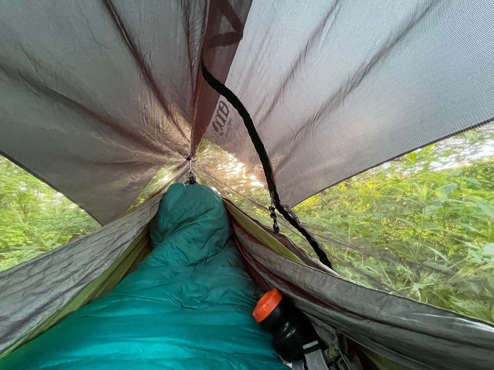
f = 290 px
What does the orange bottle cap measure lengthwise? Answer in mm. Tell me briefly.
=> Somewhere around 71 millimeters.
